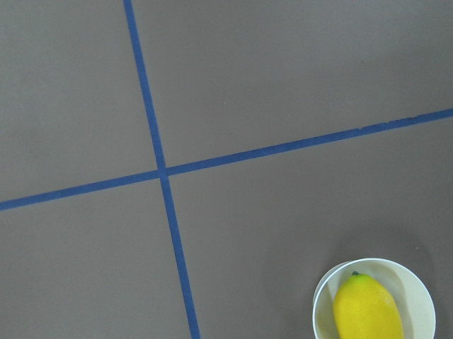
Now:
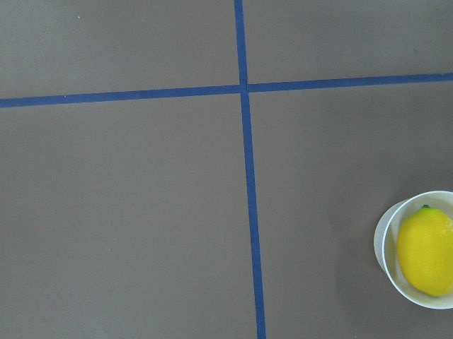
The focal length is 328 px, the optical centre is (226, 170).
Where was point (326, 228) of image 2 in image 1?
[263, 303]
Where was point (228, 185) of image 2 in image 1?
[160, 272]
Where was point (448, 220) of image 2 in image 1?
[379, 287]
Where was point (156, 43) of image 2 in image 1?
[71, 140]
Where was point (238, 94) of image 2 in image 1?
[158, 179]
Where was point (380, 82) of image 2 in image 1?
[298, 147]
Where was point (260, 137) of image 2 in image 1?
[185, 219]
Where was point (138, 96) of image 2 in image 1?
[60, 195]
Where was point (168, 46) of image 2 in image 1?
[84, 141]
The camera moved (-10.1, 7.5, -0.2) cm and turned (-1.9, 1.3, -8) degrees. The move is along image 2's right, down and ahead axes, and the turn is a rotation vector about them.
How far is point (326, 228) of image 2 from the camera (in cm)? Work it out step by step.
Same point in image 1: (263, 303)
Lens distortion: small
Corrected for the turn = (263, 303) rotated by (1.9, -1.3, 8) degrees = (237, 294)
Parallax in x = 237 - 326 = -89 px
Pixels from centre = 237 - 226 = 11 px
Depth = (focal length · move right - pixels from centre · move ahead) / parallax = (328 · (-10.1) - 11 · (-0.2)) / (-89) = (-3312.8 - (-2.2)) / (-89) = -3310.6 / (-89) = 37.2 cm
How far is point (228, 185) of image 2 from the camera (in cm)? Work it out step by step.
Same point in image 1: (160, 272)
Lens distortion: small
Corrected for the turn = (160, 272) rotated by (1.9, -1.3, 8) degrees = (140, 250)
Parallax in x = 140 - 228 = -88 px
Pixels from centre = 140 - 226 = -86 px
Depth = (focal length · move right - pixels from centre · move ahead) / parallax = (328 · (-10.1) - (-86) · (-0.2)) / (-88) = (-3312.8 - 17.2) / (-88) = -3330 / (-88) = 37.8 cm
